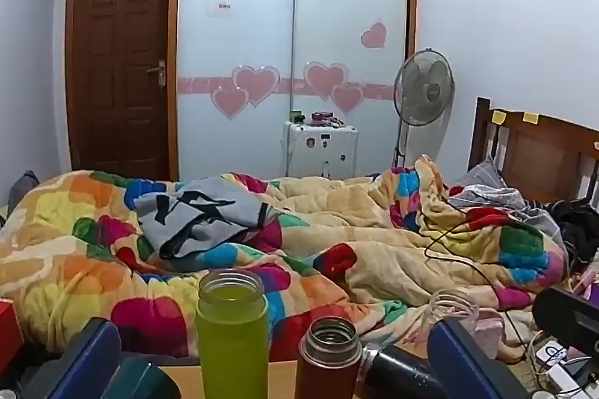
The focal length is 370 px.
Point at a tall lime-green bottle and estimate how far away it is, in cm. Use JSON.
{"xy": [232, 306], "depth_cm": 27.7}
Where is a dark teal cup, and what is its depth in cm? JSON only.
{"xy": [142, 393], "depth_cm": 30.7}
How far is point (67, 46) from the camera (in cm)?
224.8
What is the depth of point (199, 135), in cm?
216.5
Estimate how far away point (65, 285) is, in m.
0.566
